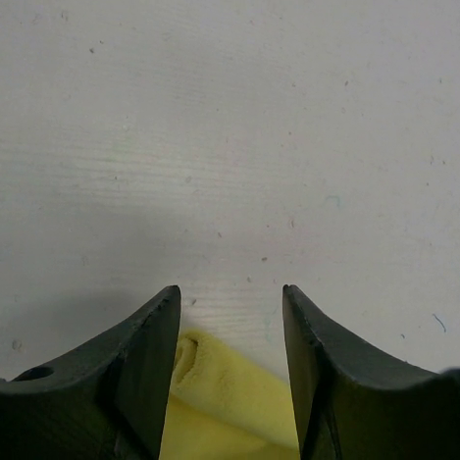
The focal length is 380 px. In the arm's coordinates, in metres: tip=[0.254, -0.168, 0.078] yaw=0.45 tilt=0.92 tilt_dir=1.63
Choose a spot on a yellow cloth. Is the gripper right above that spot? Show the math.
Yellow cloth: pixel (234, 395)
Spot straight below the gripper: (180, 270)
Offset right in the image ~ 0.019 m
Offset up in the image ~ -0.061 m
Image right, in the arm's axes = (cos(yaw), sin(yaw)) = (cos(0.45), sin(0.45)) = (0.900, 0.435)
Image up, in the arm's axes = (-sin(yaw), cos(yaw)) = (-0.435, 0.900)
Move = offset right * image right + offset up * image up = 0.019 * (0.900, 0.435) + (-0.061) * (-0.435, 0.900) = (0.044, -0.047) m
Goal = tip + move = (0.254, -0.168) + (0.044, -0.047) = (0.298, -0.215) m
Length of the move = sqrt(0.044**2 + (-0.047)**2) = 0.064 m
Lined up (within 0.02 m)? 0.064 >= 0.02, so no
